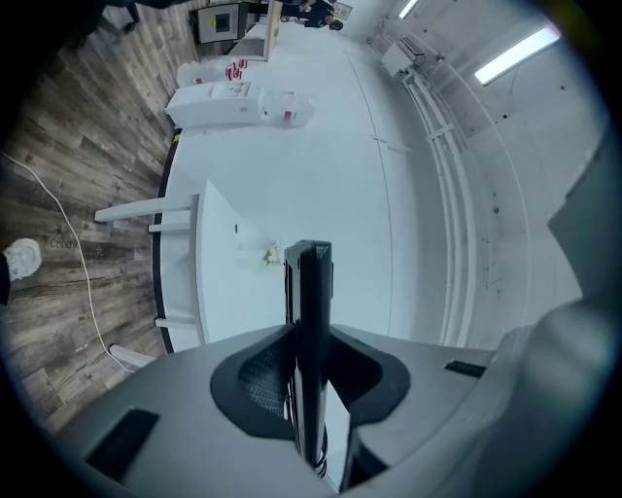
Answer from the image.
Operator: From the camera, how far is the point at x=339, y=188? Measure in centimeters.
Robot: 134.2 centimeters.
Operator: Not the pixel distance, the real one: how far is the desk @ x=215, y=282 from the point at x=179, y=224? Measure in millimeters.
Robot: 706 millimeters.
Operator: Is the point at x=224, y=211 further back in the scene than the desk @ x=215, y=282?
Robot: Yes.
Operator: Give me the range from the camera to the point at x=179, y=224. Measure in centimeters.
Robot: 86.7 centimeters.
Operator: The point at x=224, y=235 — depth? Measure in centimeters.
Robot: 73.5 centimeters.
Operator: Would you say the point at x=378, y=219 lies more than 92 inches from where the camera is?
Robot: No.
